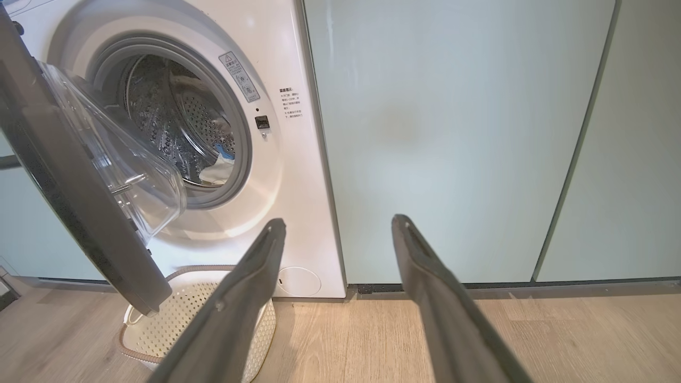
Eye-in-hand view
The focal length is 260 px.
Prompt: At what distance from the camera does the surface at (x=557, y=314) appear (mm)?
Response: 580 mm

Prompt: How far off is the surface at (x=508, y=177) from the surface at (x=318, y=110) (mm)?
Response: 349 mm

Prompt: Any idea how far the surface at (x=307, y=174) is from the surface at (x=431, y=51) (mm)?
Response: 277 mm

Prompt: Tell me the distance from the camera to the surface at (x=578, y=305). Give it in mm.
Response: 590 mm

